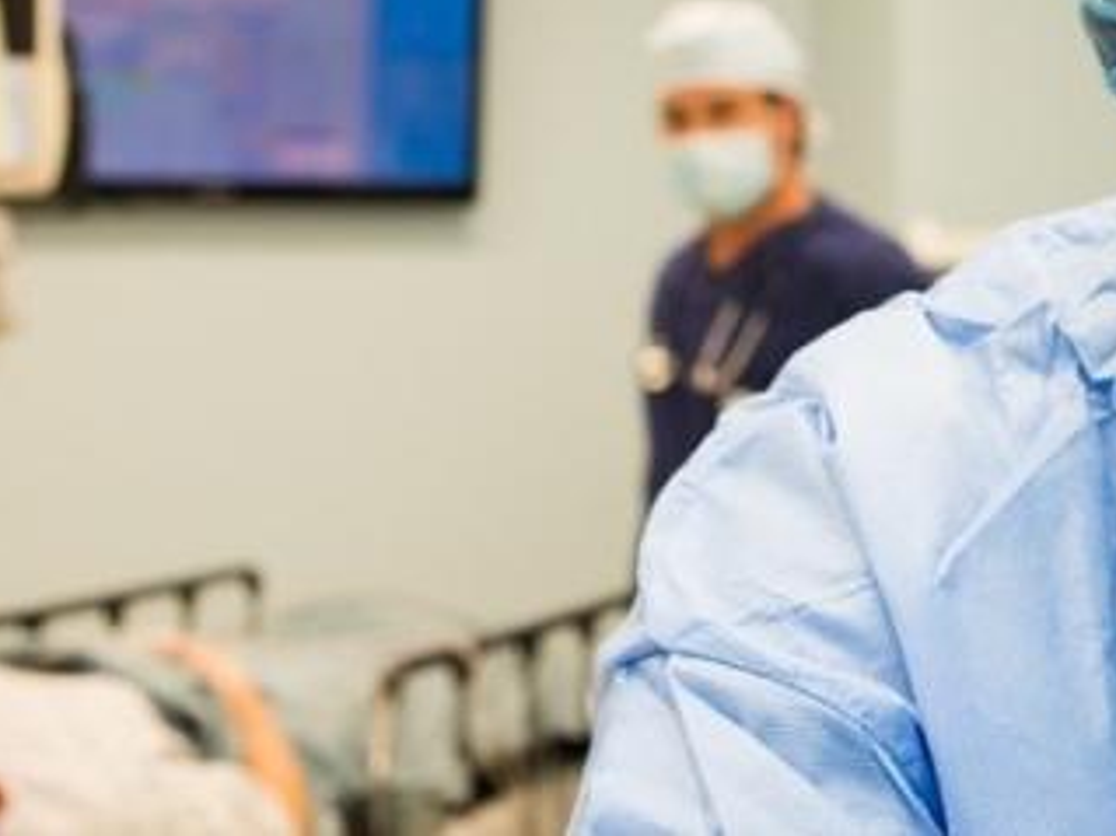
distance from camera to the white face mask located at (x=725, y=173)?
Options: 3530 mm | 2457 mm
3530 mm
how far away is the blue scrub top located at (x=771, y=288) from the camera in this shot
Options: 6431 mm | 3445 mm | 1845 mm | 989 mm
3445 mm
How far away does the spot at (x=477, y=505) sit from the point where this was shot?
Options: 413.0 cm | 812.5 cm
413.0 cm
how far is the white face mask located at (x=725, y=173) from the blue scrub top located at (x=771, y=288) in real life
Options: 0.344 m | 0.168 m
0.168 m
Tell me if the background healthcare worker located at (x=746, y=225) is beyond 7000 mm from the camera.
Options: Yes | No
No
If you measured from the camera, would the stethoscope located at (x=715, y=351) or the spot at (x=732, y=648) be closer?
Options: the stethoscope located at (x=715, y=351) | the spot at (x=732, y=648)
the spot at (x=732, y=648)
